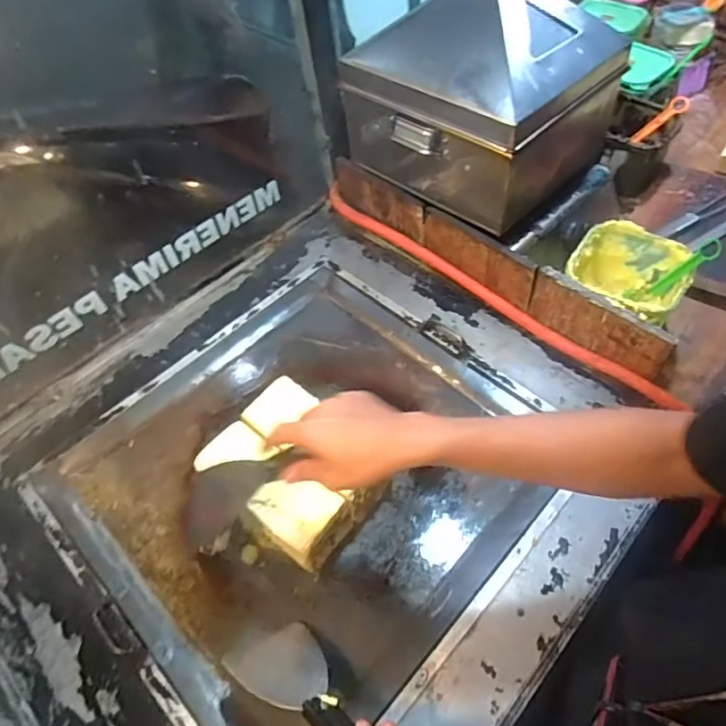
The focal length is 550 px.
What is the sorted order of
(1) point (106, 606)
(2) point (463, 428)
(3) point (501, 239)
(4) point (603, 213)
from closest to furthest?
(2) point (463, 428) → (1) point (106, 606) → (3) point (501, 239) → (4) point (603, 213)

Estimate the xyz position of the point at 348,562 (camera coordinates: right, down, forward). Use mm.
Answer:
(-14, 228, 644)

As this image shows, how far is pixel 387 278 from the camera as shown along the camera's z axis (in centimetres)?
88.9

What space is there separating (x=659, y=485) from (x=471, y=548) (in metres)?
0.263

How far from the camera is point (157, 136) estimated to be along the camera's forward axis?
153.1 cm

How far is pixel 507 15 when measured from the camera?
645mm

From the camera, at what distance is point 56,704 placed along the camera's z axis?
59.0 cm

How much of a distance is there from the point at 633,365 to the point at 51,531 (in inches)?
29.47

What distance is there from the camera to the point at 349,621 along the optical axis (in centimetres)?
60.9

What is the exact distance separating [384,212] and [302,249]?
0.162 m

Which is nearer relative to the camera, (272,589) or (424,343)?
(272,589)

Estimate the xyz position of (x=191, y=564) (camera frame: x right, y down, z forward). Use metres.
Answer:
(-0.197, 0.233, 0.667)

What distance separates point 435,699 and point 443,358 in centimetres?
41.7

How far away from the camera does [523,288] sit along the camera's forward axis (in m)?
0.755

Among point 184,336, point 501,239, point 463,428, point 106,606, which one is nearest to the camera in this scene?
point 463,428

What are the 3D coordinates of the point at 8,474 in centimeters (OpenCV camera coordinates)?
(-45.1, 14.1, 75.0)

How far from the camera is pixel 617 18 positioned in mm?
1227

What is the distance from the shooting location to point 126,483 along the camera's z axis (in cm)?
72.9

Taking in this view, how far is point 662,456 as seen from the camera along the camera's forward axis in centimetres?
41.4

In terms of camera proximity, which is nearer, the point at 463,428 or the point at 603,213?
the point at 463,428

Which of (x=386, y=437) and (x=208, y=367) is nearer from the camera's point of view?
(x=386, y=437)

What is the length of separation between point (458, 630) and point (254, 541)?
25.8cm

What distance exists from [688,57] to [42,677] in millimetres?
1397
